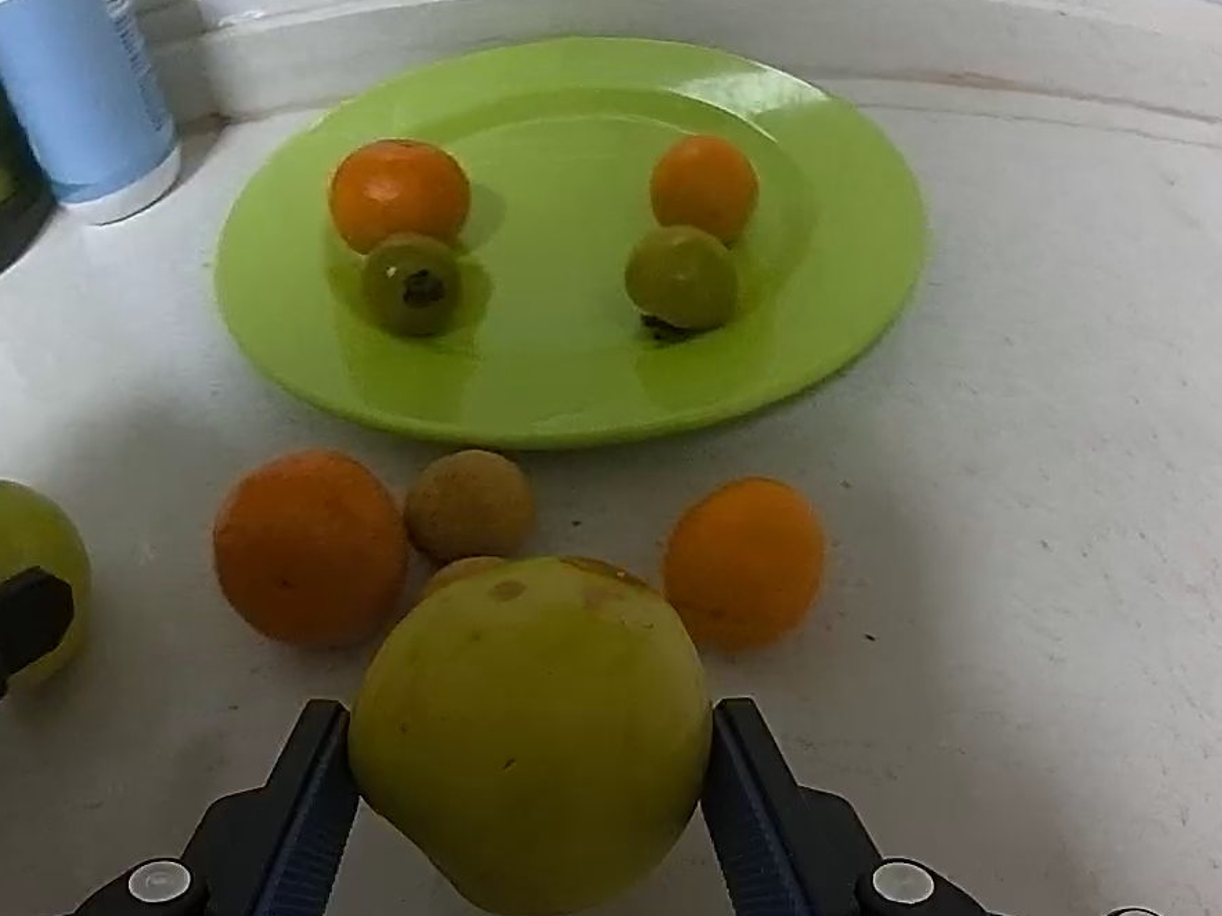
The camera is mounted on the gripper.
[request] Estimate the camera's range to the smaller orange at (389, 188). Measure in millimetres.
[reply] about 232 millimetres
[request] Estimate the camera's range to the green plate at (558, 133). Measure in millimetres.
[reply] about 297 millimetres
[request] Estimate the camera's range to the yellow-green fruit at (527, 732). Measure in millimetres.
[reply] about 94 millimetres
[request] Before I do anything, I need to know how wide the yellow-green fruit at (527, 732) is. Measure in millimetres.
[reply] about 44 millimetres
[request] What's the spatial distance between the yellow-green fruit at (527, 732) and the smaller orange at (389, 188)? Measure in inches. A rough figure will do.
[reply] about 7 inches
